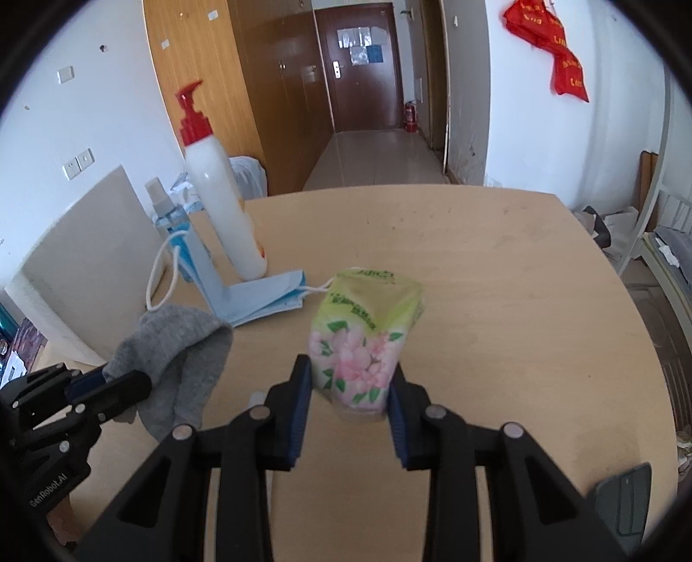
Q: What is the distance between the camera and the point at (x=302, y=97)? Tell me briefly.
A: Estimated at 196.0cm.
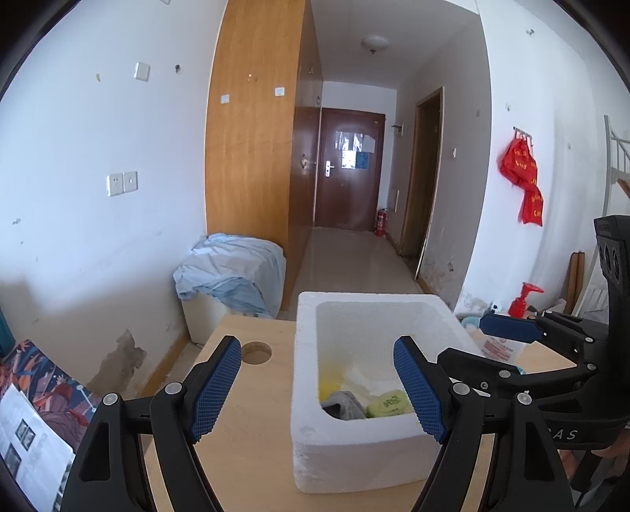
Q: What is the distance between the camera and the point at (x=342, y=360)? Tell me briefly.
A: Estimated at 29.1cm.
